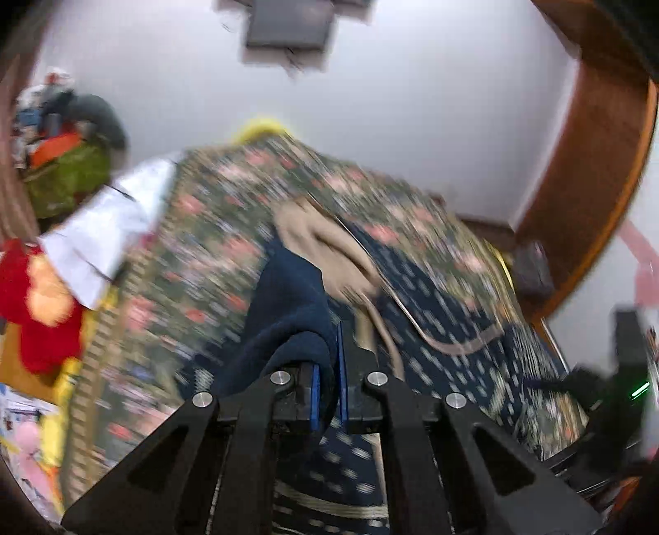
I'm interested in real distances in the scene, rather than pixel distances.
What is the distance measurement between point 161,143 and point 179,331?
1.329m

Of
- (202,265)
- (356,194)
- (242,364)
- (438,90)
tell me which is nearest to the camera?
(242,364)

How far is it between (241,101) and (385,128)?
800 mm

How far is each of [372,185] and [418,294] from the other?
0.377 metres

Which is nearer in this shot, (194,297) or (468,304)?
(194,297)

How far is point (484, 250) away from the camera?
1.638 feet

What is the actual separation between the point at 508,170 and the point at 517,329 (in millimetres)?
1875

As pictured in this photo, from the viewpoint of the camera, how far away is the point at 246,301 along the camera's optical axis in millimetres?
329

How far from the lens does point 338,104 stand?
3.745 ft

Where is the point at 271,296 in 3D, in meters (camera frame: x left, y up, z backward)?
(0.031, -0.016, -0.132)

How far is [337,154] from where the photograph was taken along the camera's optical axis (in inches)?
53.23

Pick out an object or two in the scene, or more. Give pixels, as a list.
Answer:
- white pillow (103, 231)

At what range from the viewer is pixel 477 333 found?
1.014ft

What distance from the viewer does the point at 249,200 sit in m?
0.484

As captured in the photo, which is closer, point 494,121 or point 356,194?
point 356,194

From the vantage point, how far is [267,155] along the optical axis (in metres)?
0.568

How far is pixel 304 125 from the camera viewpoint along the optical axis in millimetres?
1200

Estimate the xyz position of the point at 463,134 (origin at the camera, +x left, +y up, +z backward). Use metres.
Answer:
(-0.871, 0.851, -1.321)
